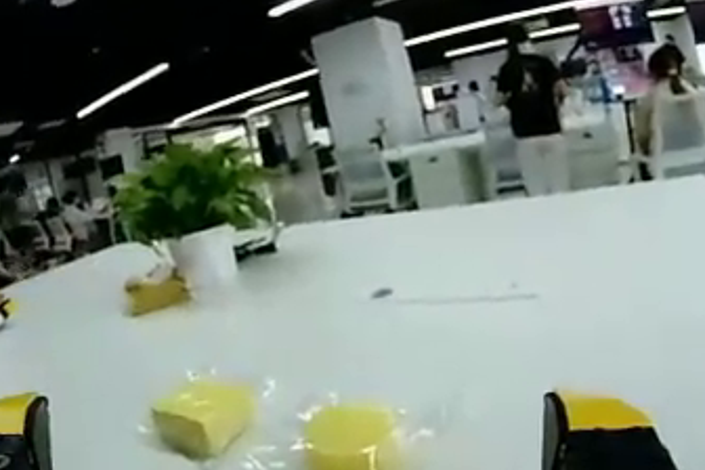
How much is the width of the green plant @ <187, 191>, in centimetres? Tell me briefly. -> The real width of the green plant @ <187, 191> is roughly 18.3 centimetres.
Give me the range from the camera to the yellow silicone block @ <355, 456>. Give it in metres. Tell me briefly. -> The distance from the camera to the yellow silicone block @ <355, 456> is 0.282 metres.
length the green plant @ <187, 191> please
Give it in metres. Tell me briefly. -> The overall length of the green plant @ <187, 191> works out to 0.335 metres.
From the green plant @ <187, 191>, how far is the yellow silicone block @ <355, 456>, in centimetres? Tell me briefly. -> Between the green plant @ <187, 191> and the yellow silicone block @ <355, 456>, the distance is 70.8 centimetres.
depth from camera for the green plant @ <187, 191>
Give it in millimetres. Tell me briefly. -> The range from the camera to the green plant @ <187, 191> is 904 millimetres.
